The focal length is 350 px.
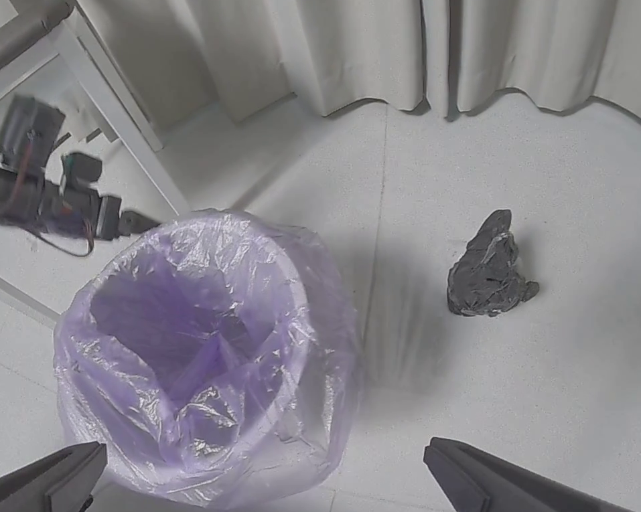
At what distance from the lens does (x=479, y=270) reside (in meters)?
0.339

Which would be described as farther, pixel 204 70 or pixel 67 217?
pixel 204 70

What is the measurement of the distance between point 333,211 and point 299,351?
37.8 cm

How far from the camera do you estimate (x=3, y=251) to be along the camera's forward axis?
727 millimetres

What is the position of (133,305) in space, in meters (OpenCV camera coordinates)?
(-0.184, 0.048, 0.309)

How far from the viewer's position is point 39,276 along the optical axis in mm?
638

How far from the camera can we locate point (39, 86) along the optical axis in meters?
0.281

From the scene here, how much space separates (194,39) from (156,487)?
0.748 m

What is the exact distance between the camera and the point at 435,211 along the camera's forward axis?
545mm

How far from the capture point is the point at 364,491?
1.173ft

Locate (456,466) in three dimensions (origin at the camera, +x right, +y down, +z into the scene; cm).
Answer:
(3.6, 5.2, 7.8)

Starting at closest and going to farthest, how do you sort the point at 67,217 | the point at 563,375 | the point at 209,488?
the point at 209,488 < the point at 67,217 < the point at 563,375

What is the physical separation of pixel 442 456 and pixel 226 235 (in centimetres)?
25.4

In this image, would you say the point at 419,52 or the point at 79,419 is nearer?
the point at 79,419

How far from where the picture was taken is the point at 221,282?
32.6 centimetres

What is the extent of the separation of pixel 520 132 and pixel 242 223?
22.78 inches

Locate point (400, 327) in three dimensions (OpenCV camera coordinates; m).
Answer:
(0.109, 0.095, 0.464)

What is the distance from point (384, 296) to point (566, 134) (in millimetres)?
488

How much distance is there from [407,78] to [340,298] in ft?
1.657

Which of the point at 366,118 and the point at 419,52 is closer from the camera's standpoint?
the point at 419,52

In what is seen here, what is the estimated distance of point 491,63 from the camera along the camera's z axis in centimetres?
57.4

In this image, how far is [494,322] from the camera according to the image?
440 millimetres

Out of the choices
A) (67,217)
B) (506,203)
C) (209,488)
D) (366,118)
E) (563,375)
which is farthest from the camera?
(366,118)
